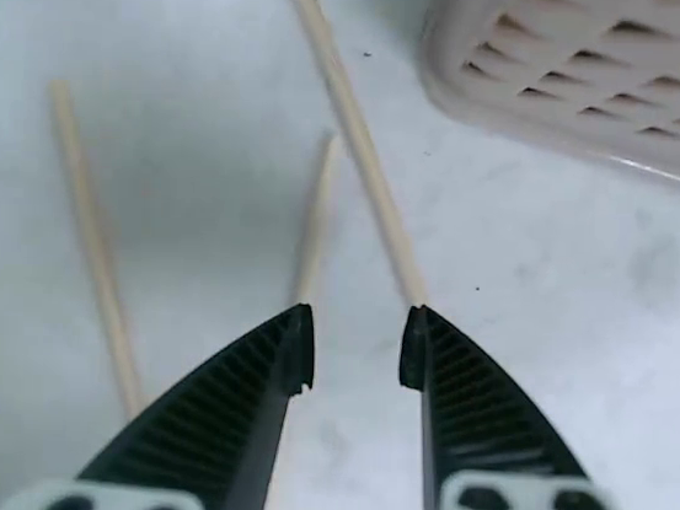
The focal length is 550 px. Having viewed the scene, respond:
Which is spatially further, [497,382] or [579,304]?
[579,304]

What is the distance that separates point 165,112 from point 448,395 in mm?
130

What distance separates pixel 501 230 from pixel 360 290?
49 mm

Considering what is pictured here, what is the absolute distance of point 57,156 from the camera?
17.9 centimetres

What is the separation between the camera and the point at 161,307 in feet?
0.587

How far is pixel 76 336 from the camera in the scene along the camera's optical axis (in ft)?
0.587

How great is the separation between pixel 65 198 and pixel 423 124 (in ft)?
0.384

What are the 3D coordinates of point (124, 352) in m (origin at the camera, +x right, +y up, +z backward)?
(-0.069, -0.031, -0.179)

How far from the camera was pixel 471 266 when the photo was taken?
7.02 inches

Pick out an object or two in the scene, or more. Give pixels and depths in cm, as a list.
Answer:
- long stick [358,148]: 17.9 cm

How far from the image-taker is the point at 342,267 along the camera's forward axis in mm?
179

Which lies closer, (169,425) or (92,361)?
(169,425)

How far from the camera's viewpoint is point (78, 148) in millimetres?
179

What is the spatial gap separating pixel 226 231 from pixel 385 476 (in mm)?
94

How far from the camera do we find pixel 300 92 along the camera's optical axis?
17.9 cm

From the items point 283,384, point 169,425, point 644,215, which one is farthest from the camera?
point 644,215

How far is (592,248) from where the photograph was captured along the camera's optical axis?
0.583 ft

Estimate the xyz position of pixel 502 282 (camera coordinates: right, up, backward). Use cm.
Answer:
(5.2, -0.9, -17.8)
